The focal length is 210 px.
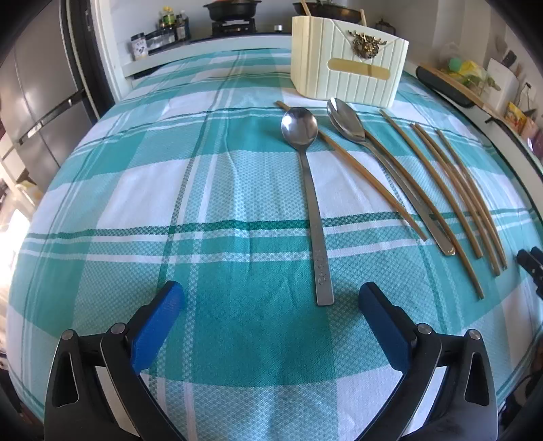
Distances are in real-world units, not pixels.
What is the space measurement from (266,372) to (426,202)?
0.581 feet

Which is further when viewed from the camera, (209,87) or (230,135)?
(209,87)

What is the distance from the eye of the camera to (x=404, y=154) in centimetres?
18.3

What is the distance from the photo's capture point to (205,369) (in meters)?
0.084

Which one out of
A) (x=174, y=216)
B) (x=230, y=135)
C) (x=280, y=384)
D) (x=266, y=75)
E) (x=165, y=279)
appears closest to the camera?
(x=280, y=384)

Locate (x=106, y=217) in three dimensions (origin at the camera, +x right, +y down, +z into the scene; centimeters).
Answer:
(-14.0, -0.6, 13.9)

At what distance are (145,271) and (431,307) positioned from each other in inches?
7.25

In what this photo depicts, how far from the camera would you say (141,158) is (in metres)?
0.182

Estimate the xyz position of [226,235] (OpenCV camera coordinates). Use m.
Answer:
(-0.027, 0.007, 0.130)

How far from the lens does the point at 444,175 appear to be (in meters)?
0.170

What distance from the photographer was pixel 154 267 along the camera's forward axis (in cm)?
11.7

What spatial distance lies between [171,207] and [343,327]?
13.9cm

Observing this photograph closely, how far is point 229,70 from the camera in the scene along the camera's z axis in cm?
35.2

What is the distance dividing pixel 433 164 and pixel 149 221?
0.945 ft

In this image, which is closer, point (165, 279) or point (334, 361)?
point (334, 361)

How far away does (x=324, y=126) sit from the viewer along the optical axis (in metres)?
0.205

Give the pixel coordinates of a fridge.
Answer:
[37, 102]

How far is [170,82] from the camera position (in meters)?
0.347

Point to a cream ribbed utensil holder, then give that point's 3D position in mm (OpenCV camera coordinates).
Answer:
[350, 76], at (109, -202, 218)
